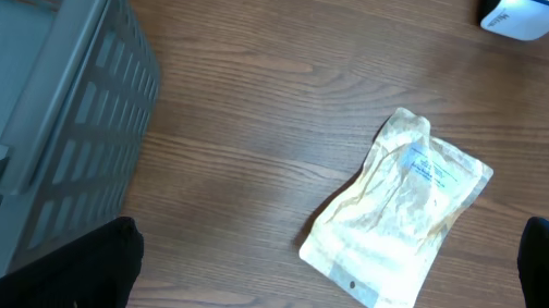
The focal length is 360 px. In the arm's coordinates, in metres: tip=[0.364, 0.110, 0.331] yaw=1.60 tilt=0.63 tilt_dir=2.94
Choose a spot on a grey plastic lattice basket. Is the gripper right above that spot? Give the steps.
Grey plastic lattice basket: pixel (62, 72)
Spot straight below the gripper: (266, 184)
Offset right in the image ≈ -0.103 m
Offset up in the image ≈ 0.061 m
Image right, in the arm's axes = (cos(yaw), sin(yaw)) = (cos(1.60), sin(1.60)) = (-0.029, 1.000)
Image up, in the arm's axes = (-sin(yaw), cos(yaw)) = (-1.000, -0.029)
Move = offset right · image right + offset up · image up = -0.103 · (-0.029, 1.000) + 0.061 · (-1.000, -0.029) = (-0.058, -0.105) m
New position = tip + move = (0.364, 0.110) + (-0.058, -0.105) = (0.306, 0.005) m
Length of the move = √((-0.058)² + (-0.105)²) = 0.120 m
Lined up (within 0.02 m)? 0.120 ≥ 0.02, so no
